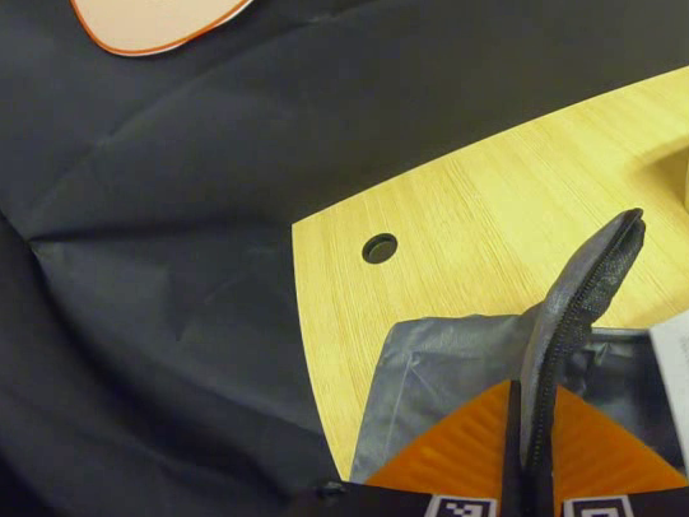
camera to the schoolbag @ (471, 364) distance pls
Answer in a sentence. From the viewpoint of this photo, the schoolbag @ (471, 364) is 16.0 inches away.
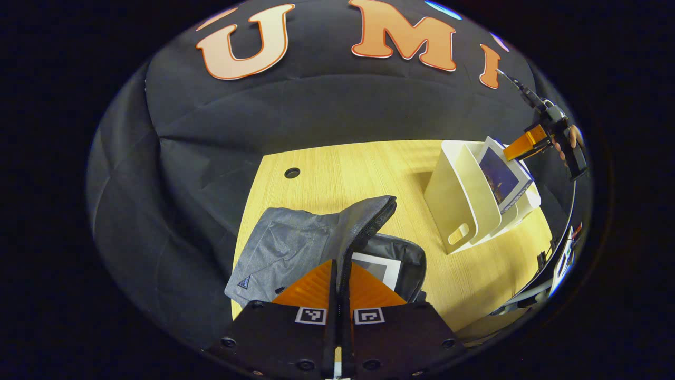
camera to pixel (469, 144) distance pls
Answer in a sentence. From the viewpoint of this photo, pixel (469, 144) is 13.4 inches away.
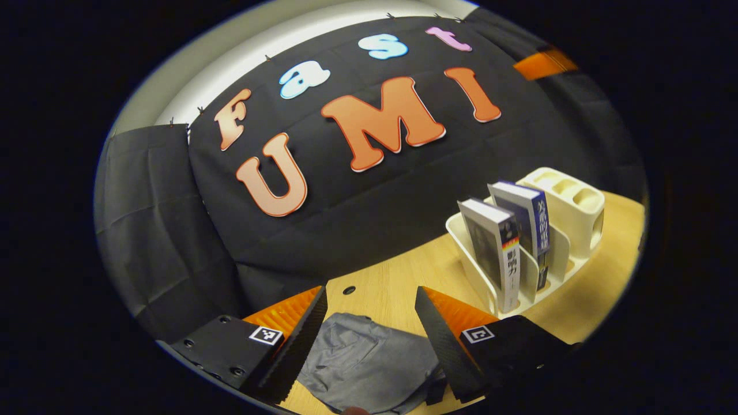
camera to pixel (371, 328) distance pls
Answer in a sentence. From the viewpoint of this photo, pixel (371, 328) is 14.9 inches away.
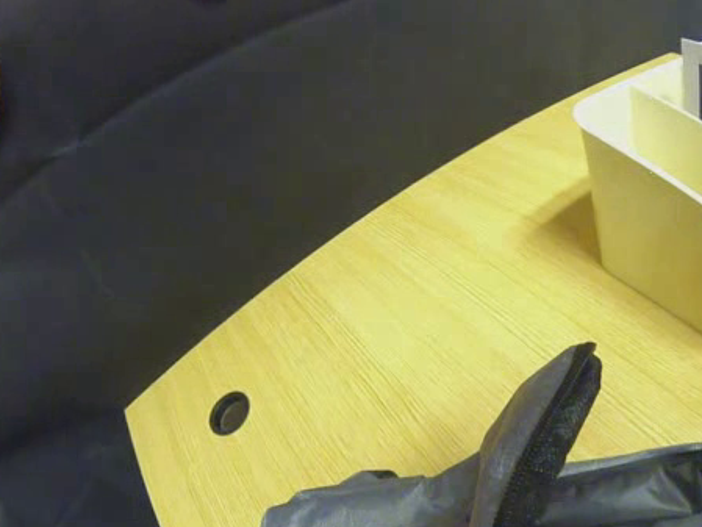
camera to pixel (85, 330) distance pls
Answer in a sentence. From the viewpoint of this photo, pixel (85, 330) is 21.6 inches away.
